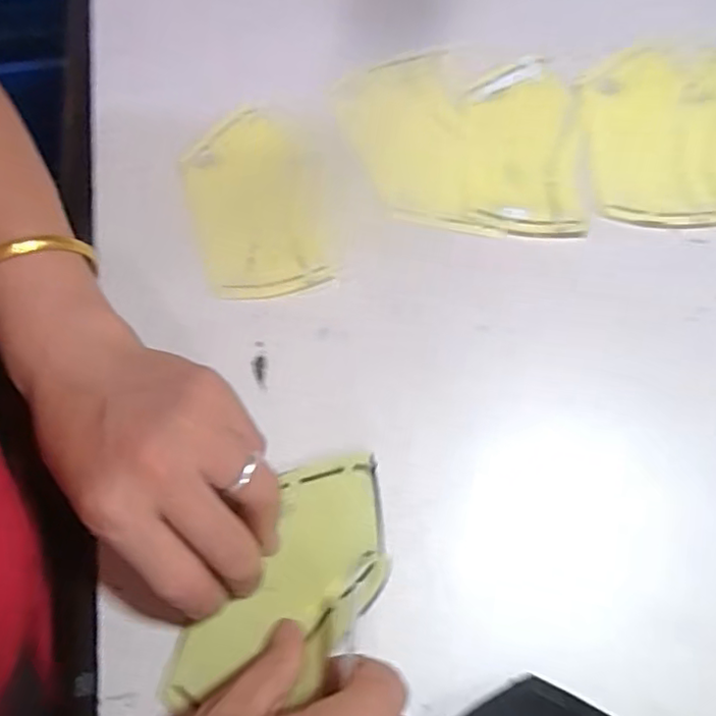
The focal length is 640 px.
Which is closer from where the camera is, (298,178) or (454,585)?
(454,585)

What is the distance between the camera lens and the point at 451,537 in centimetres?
31.6

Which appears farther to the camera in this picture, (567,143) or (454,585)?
(567,143)

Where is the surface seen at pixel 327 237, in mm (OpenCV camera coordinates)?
(-18, -70, 371)

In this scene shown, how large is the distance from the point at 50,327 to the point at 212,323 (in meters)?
0.09

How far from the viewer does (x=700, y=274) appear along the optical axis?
1.230 feet

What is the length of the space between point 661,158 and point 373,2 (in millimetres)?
280

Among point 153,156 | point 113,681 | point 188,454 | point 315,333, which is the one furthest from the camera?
point 153,156

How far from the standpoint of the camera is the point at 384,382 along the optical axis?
1.130 ft

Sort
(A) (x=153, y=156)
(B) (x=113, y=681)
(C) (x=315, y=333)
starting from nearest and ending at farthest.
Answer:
(B) (x=113, y=681) → (C) (x=315, y=333) → (A) (x=153, y=156)

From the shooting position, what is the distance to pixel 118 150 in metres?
0.39

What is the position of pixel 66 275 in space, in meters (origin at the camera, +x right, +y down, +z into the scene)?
(-0.137, -0.039, 0.297)

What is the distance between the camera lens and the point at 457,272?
0.37 metres

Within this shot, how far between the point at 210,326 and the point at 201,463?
0.11 metres

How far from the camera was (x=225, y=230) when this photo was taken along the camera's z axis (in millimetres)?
371

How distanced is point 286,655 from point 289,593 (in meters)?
0.04

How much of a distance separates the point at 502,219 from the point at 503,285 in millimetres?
44

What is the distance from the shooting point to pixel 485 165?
1.317 feet

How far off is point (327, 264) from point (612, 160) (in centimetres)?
19.3

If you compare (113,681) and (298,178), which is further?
(298,178)

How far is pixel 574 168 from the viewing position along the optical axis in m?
0.40

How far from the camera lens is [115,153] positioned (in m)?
0.39

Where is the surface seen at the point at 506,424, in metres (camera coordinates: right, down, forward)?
(0.079, 0.035, 0.340)
